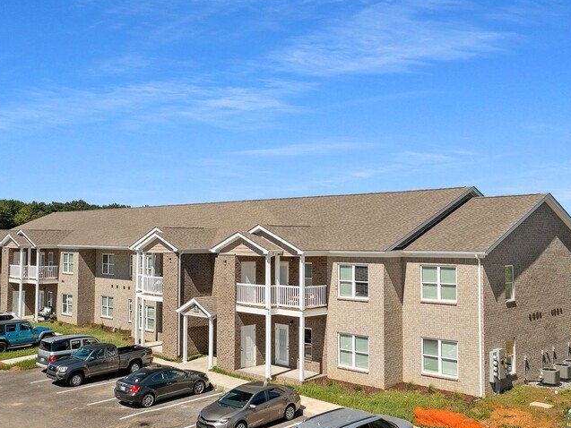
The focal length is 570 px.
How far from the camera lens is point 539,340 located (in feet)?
91.0

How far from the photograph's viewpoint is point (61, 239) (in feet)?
152

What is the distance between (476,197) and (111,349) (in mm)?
20268

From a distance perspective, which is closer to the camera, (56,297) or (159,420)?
(159,420)

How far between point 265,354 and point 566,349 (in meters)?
15.6

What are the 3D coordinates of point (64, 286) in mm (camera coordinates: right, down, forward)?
(-17221, 5708, 44704)

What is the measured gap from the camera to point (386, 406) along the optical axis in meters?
21.9

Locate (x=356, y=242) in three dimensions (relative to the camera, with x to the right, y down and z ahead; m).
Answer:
(3.36, 1.34, 27.24)

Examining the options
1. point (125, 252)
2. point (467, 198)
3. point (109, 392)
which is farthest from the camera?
point (125, 252)

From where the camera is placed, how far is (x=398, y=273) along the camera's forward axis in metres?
26.3

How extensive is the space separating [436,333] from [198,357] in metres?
13.5

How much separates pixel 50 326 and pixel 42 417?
2248 cm

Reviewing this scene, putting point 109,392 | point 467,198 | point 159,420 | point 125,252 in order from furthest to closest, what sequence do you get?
point 125,252, point 467,198, point 109,392, point 159,420

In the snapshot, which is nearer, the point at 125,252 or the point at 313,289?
the point at 313,289

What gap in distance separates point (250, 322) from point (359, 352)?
6.14 meters

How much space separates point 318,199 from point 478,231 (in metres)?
13.0

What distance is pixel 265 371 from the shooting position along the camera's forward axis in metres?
27.9

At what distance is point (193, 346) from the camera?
32.1 meters

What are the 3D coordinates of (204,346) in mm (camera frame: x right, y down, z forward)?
(-4584, 7510, 32630)

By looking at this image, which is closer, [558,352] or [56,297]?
[558,352]

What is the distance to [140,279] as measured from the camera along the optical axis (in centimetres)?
3563

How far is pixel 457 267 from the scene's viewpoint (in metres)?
24.7

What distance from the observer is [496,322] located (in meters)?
24.6
